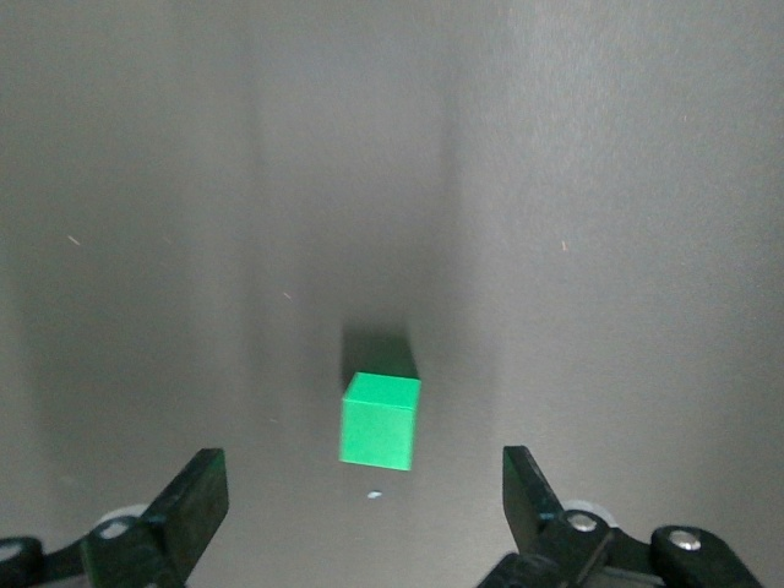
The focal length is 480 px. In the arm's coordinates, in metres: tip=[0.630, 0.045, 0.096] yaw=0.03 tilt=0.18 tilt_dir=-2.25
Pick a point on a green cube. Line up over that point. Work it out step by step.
Green cube: pixel (380, 403)
Where the gripper would land: (391, 394)
Offset right in the picture: about -0.005 m
Offset up in the picture: about -0.002 m
Picture right, in the arm's axes = (cos(yaw), sin(yaw)) = (cos(0.03), sin(0.03)) = (1.000, 0.030)
Picture up, in the arm's axes = (-sin(yaw), cos(yaw)) = (-0.030, 1.000)
Move = offset right * picture right + offset up * picture up = -0.005 * (1.000, 0.030) + (-0.002) * (-0.030, 1.000) = (-0.005, -0.002) m
Target = tip + move = (0.630, 0.045) + (-0.005, -0.002) = (0.625, 0.043) m
Distance to move = sqrt((-0.005)^2 + (-0.002)^2) = 0.005 m
Already lined up (within 0.02 m)? 0.005 < 0.02, so yes
